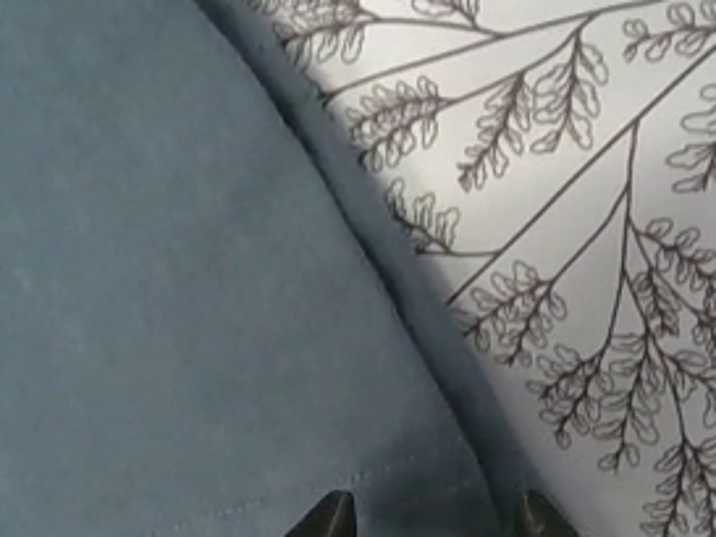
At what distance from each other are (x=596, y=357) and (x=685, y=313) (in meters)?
0.014

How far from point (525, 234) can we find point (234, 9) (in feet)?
0.169

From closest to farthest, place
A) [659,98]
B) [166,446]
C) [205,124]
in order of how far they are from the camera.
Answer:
[659,98] < [205,124] < [166,446]

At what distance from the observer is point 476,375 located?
0.495ft

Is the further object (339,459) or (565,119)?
(339,459)

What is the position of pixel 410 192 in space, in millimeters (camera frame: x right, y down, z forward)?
(8, -11, 150)

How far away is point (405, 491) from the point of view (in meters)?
0.157

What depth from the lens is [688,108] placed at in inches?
5.18

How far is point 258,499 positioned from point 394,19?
0.080m

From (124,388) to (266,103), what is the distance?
56 mm

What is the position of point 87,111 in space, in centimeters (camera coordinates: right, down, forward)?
(-4.0, -2.3, 16.0)

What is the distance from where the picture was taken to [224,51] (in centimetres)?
15.1

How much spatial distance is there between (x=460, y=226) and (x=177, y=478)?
0.226ft

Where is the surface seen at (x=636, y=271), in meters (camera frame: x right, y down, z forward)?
(0.038, 0.000, 0.140)

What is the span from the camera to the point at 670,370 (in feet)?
0.464

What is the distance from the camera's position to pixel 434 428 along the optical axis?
154mm

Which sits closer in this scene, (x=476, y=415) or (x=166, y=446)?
(x=476, y=415)

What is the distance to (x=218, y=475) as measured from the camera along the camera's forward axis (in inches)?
6.85

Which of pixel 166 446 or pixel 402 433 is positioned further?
pixel 166 446

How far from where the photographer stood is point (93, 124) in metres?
0.161

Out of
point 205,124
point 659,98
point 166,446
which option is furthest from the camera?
point 166,446

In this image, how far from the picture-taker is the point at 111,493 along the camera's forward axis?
185 mm
